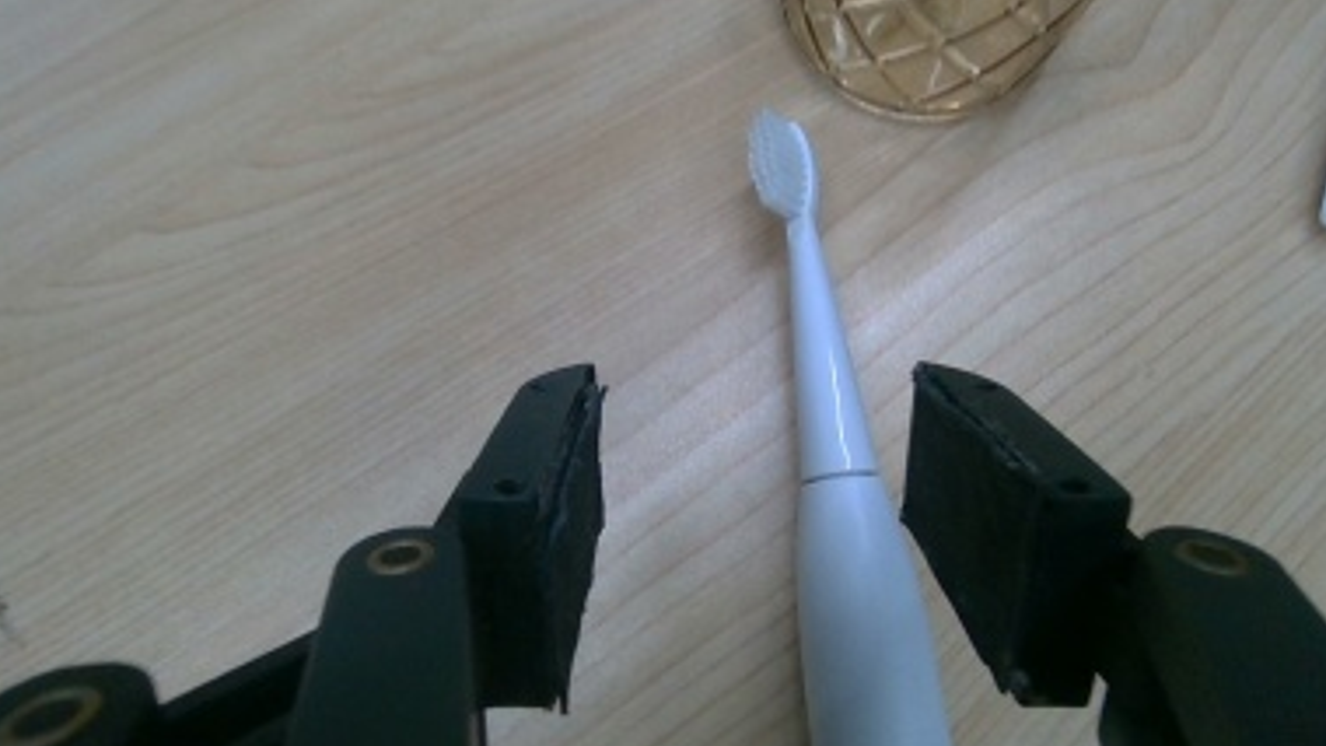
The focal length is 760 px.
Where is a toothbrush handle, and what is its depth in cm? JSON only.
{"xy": [872, 695], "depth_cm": 13.3}
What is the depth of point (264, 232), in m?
0.183
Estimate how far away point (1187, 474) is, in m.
0.161
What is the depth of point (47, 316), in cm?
17.9
